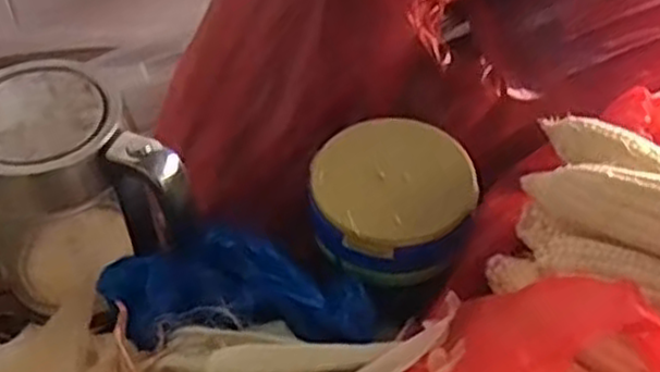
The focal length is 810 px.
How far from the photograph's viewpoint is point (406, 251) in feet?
1.879

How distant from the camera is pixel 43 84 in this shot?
2.130ft

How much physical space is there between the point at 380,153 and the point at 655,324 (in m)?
0.244

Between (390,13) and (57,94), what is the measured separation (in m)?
0.276

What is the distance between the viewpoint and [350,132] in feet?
2.048

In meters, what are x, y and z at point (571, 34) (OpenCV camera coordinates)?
(0.210, -0.132, 0.699)

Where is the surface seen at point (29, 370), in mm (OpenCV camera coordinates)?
(-231, 142, 627)

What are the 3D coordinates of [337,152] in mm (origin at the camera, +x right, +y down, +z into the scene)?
(5, -25, 614)

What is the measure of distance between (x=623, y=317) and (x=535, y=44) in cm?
33.2

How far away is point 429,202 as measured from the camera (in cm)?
59.2

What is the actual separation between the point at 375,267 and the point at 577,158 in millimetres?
165

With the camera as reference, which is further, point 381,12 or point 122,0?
point 122,0

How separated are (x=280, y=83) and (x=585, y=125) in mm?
269

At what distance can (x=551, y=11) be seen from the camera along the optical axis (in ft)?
2.345

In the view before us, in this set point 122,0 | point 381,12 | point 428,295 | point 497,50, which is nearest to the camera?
point 428,295

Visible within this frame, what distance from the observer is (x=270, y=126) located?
2.355ft

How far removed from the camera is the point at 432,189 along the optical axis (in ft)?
1.967

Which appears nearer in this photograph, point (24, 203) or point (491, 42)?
point (24, 203)

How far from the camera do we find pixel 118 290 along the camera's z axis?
0.621m

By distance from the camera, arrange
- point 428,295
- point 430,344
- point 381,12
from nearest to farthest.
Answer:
point 430,344 < point 428,295 < point 381,12

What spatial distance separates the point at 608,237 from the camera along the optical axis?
52.6 cm

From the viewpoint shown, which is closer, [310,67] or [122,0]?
[310,67]

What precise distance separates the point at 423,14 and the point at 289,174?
178mm
